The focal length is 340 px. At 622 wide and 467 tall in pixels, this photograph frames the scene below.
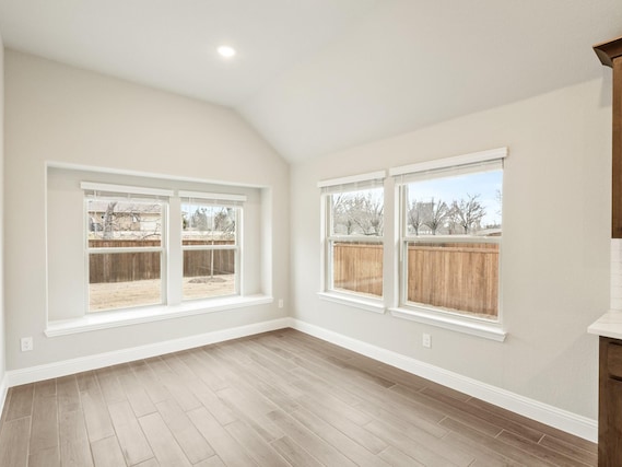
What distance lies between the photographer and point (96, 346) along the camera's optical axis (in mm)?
3450

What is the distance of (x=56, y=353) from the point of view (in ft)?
10.6

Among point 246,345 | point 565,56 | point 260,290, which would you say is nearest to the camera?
point 565,56

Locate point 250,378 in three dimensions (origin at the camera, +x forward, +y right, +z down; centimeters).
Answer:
(322, -57, 139)

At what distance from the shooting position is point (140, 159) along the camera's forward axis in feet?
12.1

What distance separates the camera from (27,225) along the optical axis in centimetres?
307

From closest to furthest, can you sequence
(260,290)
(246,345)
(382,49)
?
1. (382,49)
2. (246,345)
3. (260,290)

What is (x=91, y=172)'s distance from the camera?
142 inches

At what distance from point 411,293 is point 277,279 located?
2038 millimetres

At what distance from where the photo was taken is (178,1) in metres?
2.43

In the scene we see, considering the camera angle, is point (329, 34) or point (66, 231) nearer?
point (329, 34)

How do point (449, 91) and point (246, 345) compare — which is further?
point (246, 345)

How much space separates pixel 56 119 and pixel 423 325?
402cm

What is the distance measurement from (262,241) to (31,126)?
2.89 meters

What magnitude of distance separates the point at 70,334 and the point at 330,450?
9.01 feet

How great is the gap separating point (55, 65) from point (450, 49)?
11.7ft

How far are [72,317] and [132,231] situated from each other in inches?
43.2

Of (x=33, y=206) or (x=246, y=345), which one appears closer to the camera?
(x=33, y=206)

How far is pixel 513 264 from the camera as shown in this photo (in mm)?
2670

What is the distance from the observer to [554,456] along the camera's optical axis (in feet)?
6.89

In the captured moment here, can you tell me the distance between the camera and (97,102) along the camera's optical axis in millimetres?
3420

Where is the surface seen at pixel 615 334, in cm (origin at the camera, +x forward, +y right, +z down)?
(167, 151, 50)

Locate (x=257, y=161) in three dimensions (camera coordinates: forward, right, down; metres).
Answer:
(4.62, -0.73, -0.99)
